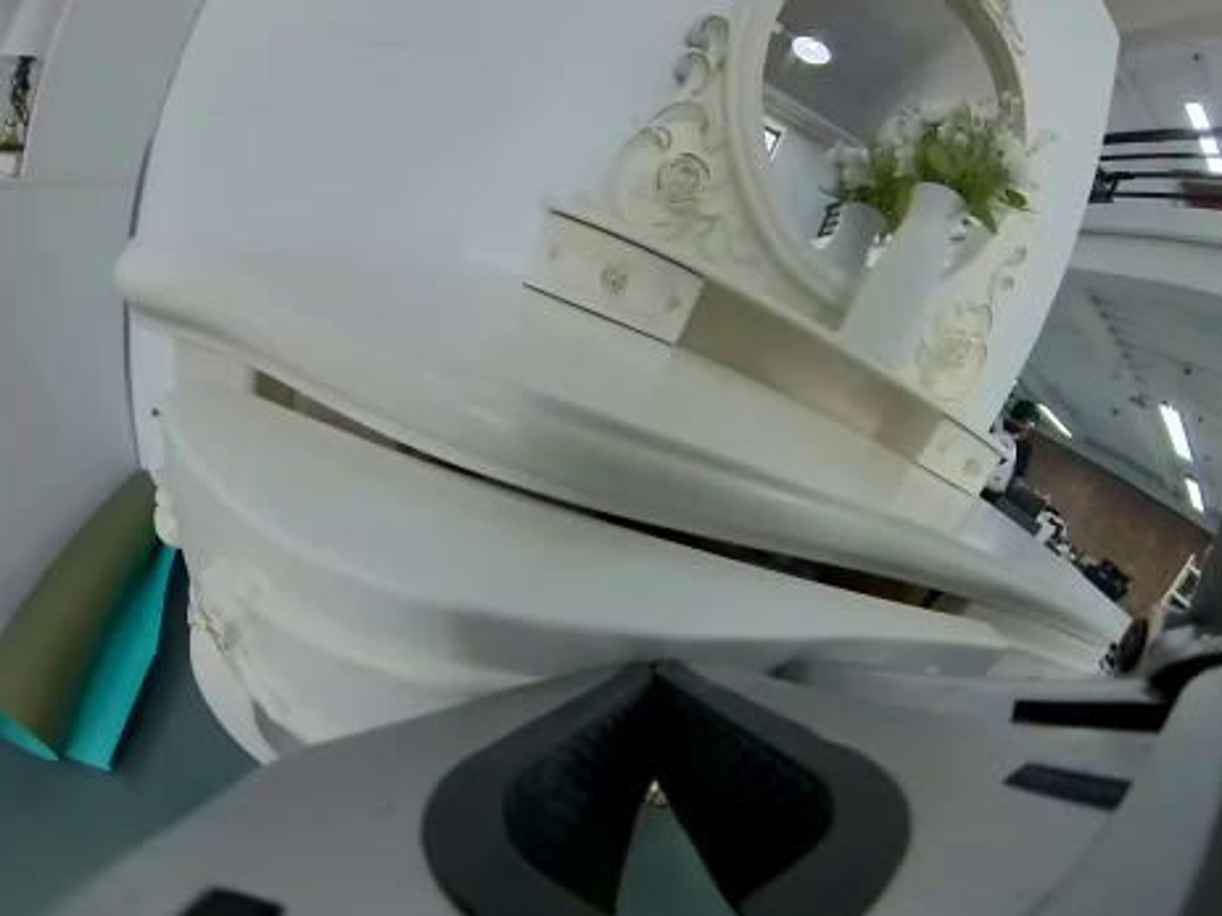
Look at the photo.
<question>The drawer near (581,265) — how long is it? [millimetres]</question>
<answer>161 mm</answer>
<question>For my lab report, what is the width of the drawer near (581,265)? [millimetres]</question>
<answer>71 mm</answer>
